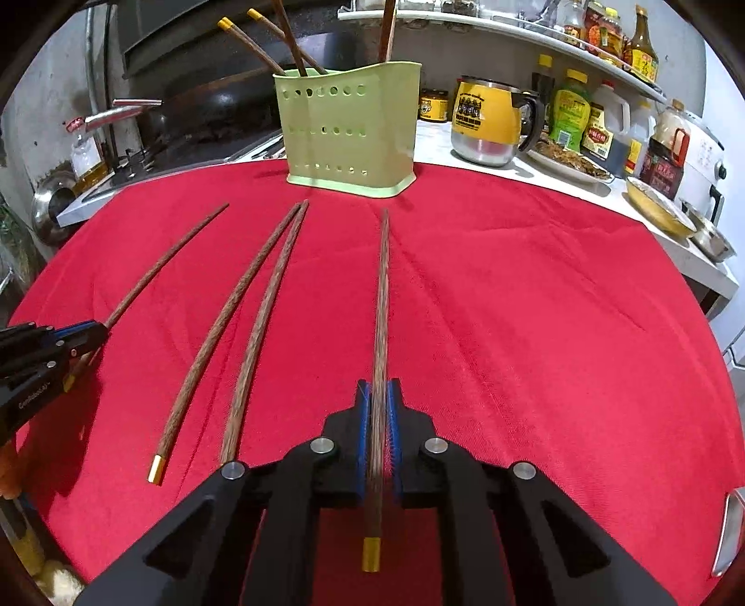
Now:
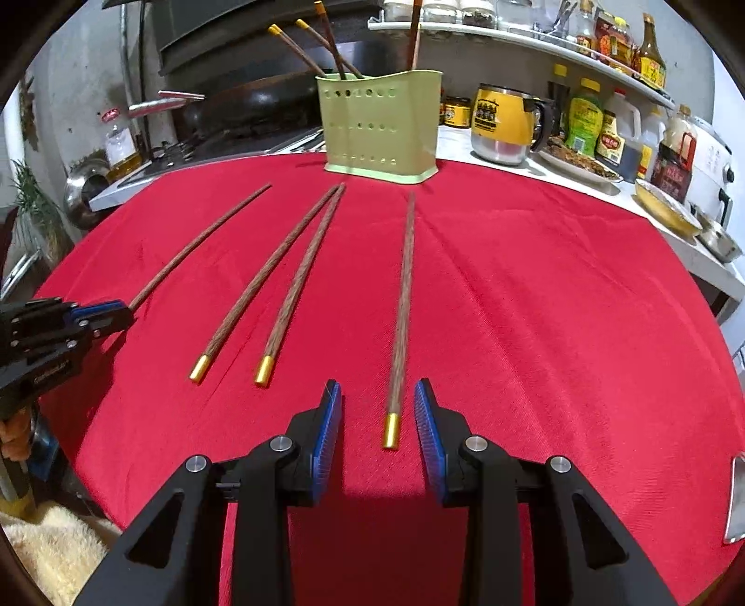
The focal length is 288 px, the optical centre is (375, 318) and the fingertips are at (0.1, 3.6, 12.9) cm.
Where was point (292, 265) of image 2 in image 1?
[253, 305]
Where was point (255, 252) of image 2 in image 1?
[212, 291]
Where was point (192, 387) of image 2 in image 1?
[155, 483]
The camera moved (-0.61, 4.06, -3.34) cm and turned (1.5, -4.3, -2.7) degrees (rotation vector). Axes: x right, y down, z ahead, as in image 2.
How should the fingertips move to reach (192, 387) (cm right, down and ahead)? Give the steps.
In image 1: (155, 483)
Lens distortion: too large to triangulate
Depth by eye: about 13.4 cm
Right of the camera: about -10.3 cm
Down from the camera: about 3.9 cm
From the fingertips = (right, down, depth) - fingertips = (-10.3, 3.9, 13.4) - (0.1, 3.6, 12.9) = (-10.4, 0.3, 0.5) cm
Would closing now pinch that exact spot? no
